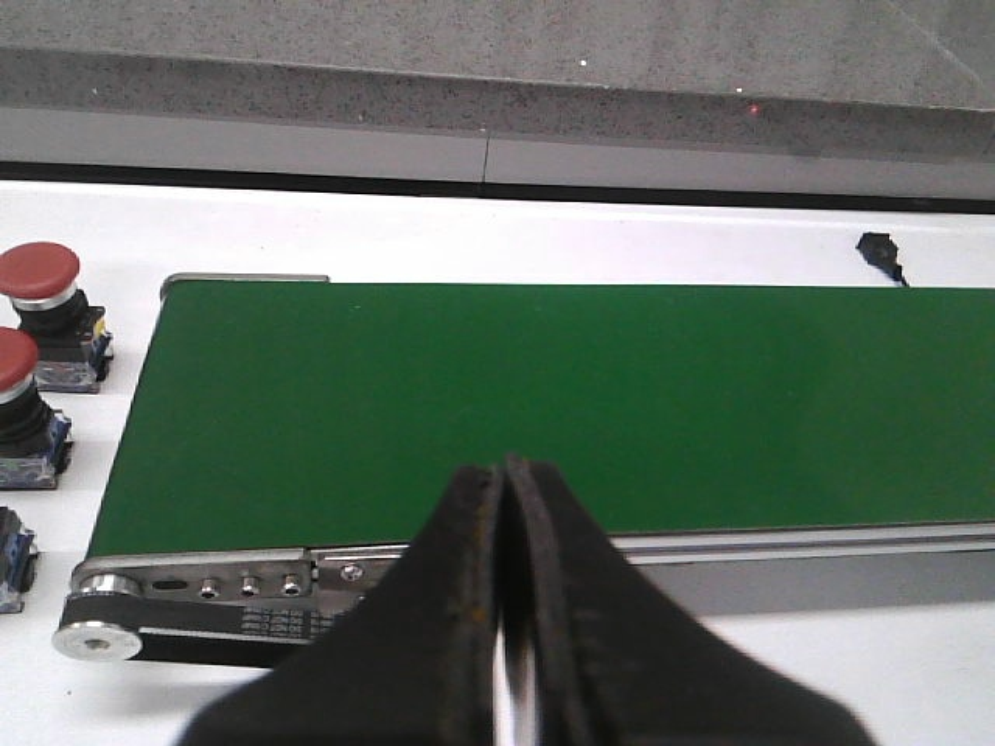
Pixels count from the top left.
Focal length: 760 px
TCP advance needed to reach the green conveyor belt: 19.9 centimetres
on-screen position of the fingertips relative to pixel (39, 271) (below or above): below
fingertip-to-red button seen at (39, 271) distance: 33.2 centimetres
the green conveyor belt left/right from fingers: 7.9 centimetres to the left
